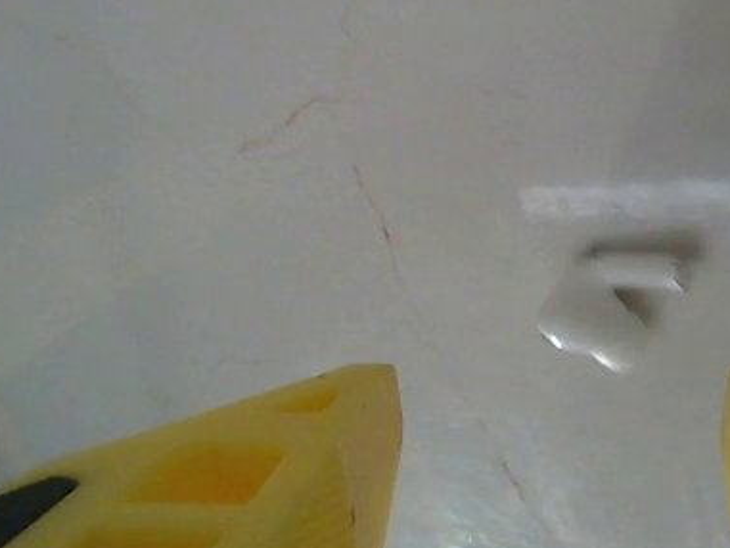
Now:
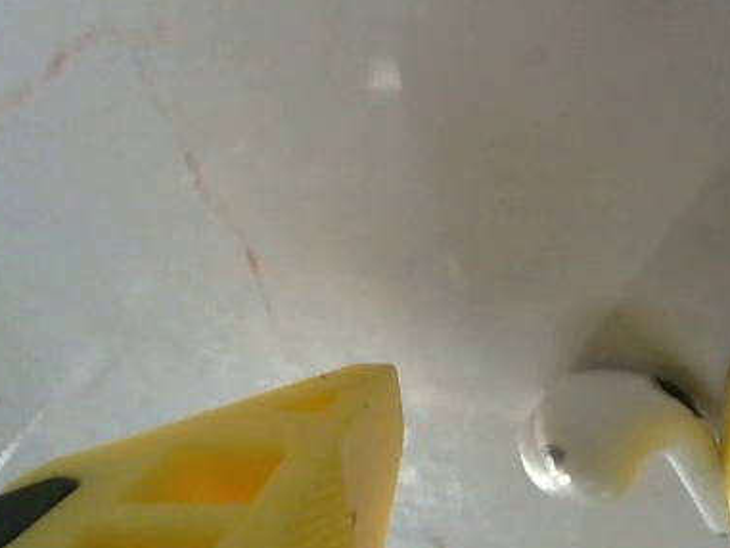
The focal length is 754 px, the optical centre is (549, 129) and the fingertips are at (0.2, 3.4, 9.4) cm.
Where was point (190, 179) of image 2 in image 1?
[355, 180]
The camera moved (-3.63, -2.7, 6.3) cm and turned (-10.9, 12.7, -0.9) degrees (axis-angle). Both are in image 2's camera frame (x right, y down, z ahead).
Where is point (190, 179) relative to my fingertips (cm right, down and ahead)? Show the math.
Match in image 1: (355, 180)
Lens distortion: small
Corrected for the turn = (355, 180) rotated by (10.9, -12.7, 0.9) degrees = (161, 29)
Parallax in y = 29 - 179 = -150 px
Pixels from centre = 29 - 129 = -100 px
Depth = (focal length · move down - pixels from centre · move ahead) / parallax = (754 · (-2.7) - (-100) · 6.3) / (-150) = (-2035.8 - (-630)) / (-150) = -1405.8 / (-150) = 9.4 cm
Right of the camera = (x - centre x) · depth / focal length = (190 - 549) · 9.4 / 754 = -4.5 cm
Down from the camera = (y - centre y) · depth / focal length = (179 - 129) · 9.4 / 754 = 0.6 cm
Offset = (right, down, depth) - fingertips = (-4.5, 0.6, 9.4) - (0.2, 3.4, 9.4) = (-4.7, -2.8, 0.0) cm
Between the fingers? no
